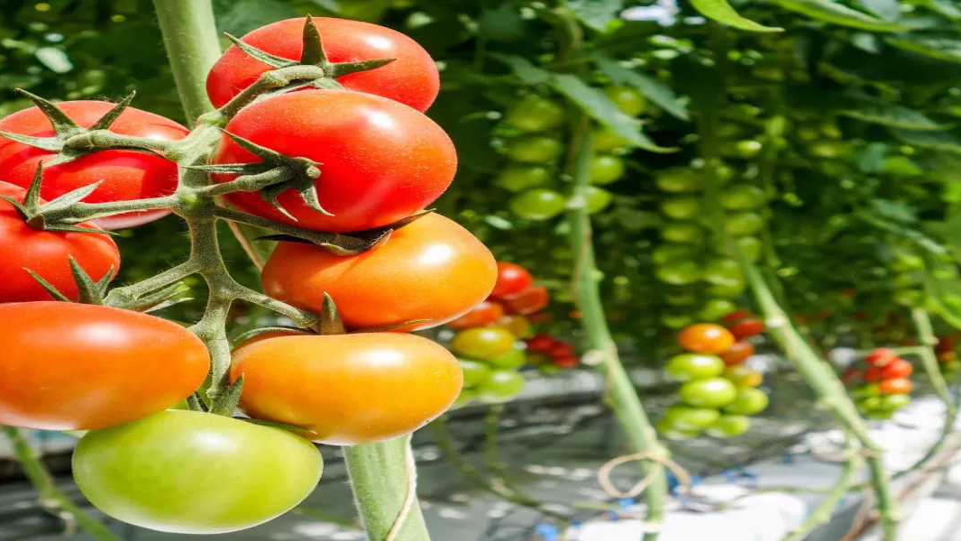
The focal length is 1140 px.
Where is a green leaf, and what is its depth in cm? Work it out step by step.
Pixel: (602, 110)
Edges: (553, 75), (659, 151)
Span in the image = sqrt((659 - 553)^2 + (151 - 75)^2) = 130 px
Real span ≈ 13.1 cm
Distance from the camera = focal length * real span / span in the image = 1140 * 13.1 / 130 = 114.9 cm
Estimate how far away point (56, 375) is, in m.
0.525
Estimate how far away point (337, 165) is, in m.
0.548
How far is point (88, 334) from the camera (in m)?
0.530
